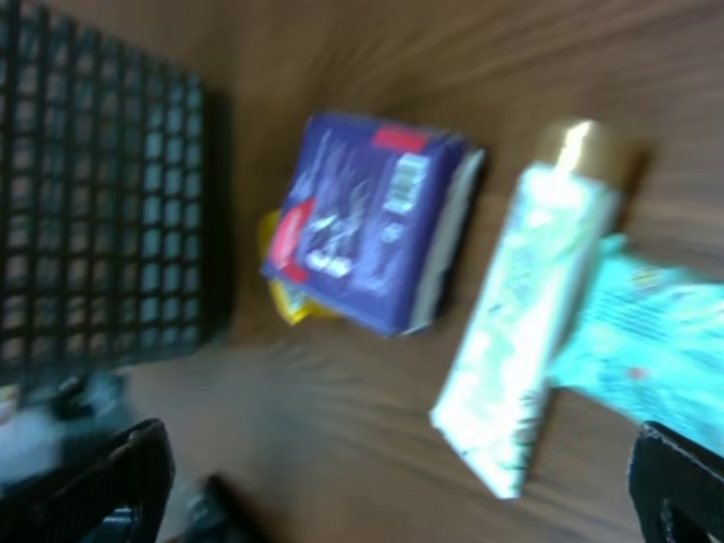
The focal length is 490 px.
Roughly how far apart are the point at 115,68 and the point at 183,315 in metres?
0.269

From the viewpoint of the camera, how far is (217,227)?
60.0 cm

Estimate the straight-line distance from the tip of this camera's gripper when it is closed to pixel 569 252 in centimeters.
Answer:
17.6

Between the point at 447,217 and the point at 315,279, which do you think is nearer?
the point at 447,217

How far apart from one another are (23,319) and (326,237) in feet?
1.027

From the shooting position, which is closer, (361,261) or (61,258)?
(361,261)

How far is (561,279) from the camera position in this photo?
0.794 feet

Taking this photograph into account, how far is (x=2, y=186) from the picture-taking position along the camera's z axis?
1.441 ft

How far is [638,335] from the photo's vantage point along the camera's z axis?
21.8 centimetres

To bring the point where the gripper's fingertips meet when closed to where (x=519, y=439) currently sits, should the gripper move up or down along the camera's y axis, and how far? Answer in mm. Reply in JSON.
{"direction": "down", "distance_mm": 60}

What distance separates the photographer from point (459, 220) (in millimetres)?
307

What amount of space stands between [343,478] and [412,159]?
0.280 m

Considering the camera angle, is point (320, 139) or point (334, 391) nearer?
point (320, 139)

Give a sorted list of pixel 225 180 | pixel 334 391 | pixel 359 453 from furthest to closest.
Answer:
pixel 225 180
pixel 334 391
pixel 359 453

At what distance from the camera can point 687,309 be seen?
20.5 centimetres

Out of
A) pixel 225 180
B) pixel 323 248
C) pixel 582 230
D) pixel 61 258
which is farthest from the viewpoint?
pixel 225 180

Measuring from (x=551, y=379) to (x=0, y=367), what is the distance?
1.483ft

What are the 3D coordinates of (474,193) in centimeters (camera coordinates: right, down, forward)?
(7.6, -5.2, 32.5)

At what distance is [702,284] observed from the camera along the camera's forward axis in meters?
0.202

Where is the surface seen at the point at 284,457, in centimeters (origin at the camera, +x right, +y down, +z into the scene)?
(-7.6, 18.5, 49.4)

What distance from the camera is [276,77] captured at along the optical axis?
543 millimetres

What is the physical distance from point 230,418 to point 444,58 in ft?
1.506

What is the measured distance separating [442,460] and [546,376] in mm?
119

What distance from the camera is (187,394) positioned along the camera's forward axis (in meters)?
0.691

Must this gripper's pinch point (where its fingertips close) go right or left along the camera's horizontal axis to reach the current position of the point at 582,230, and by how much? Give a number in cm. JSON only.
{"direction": "right", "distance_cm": 10.0}

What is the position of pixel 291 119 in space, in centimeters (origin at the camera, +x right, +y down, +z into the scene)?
(-7.2, -15.7, 51.3)

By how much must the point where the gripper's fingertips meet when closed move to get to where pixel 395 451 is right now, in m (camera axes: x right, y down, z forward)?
(0.019, 0.103, 0.277)
